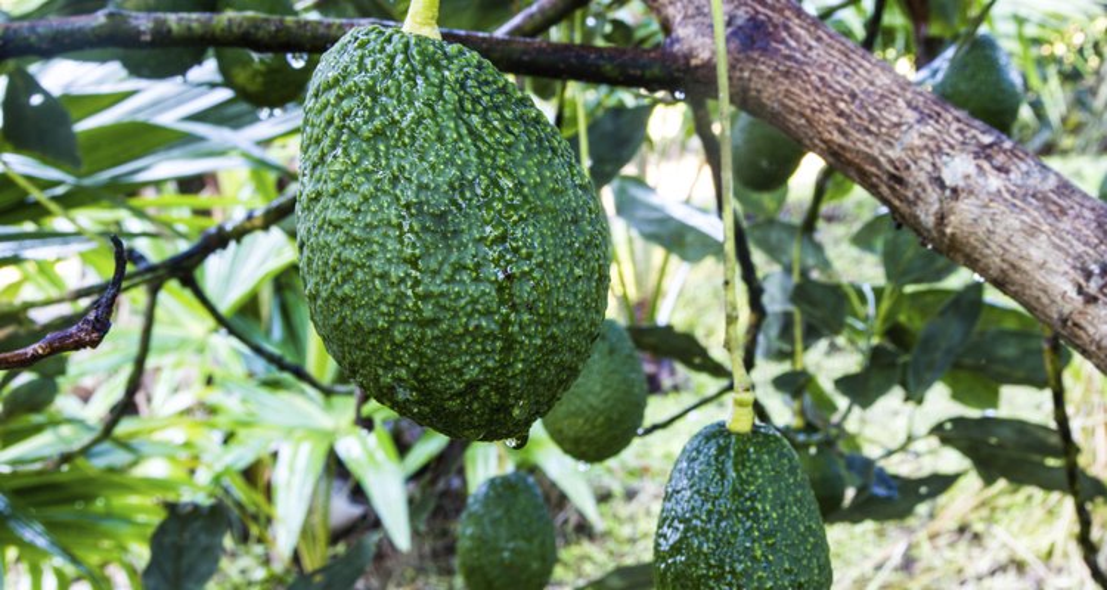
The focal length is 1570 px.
Prompt: Out of the hanging avocado at x=445, y=236 and the bare twig at x=738, y=232, which one is the farther away? Tell me briefly.
Response: The bare twig lies farther out.

Prompt: please estimate depth for the green leaf at x=380, y=480
Give it in m. Tell me briefly.
Response: Its depth is about 1.137 m.

Prompt: How much distance separates the camera from the spot at x=970, y=186? Give it in m. Tell me briefly.
Response: The camera is 0.423 m from the spot at x=970, y=186.

Prompt: Can you measure the bare twig at x=738, y=232 to the green leaf at x=380, y=480? Give it in m. Tell me briefly.
Response: Just about 0.630 m.

Prompt: Give the depth of the spot at x=511, y=491 relative to the camera. Give it in m. Tell me briefly.
Response: Depth: 0.582 m.

